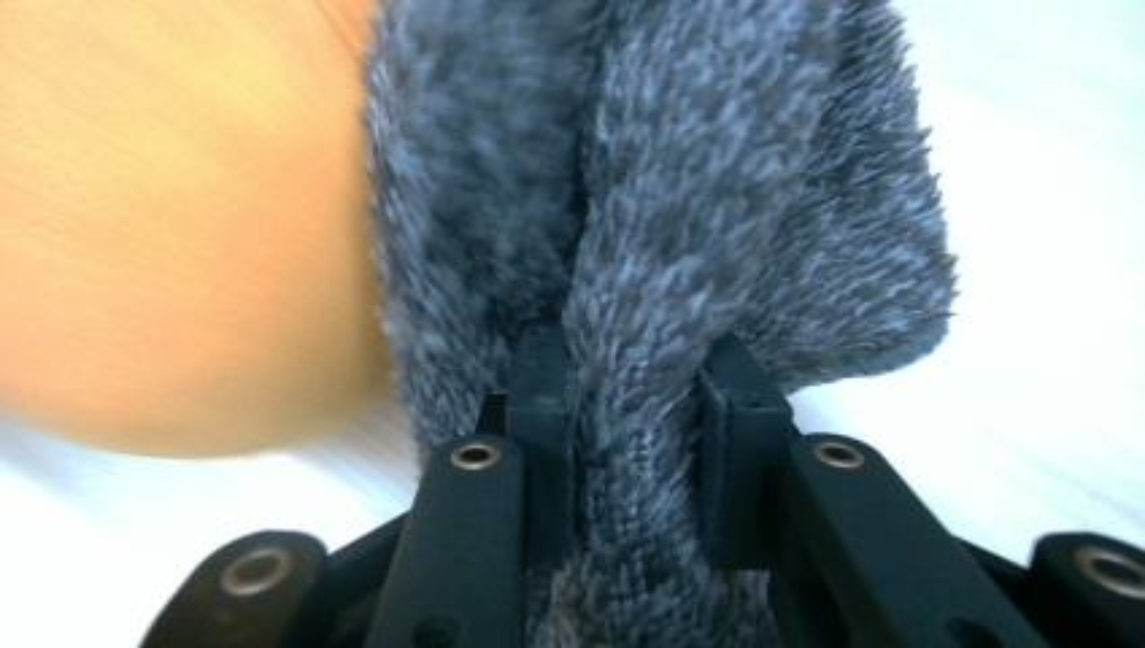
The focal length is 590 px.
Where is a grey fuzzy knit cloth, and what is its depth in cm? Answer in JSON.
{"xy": [654, 179], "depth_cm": 7.9}
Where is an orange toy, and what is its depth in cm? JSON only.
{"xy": [193, 344], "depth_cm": 11.5}
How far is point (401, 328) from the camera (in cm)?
9.4
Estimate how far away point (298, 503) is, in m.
0.16
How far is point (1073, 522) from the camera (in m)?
0.15
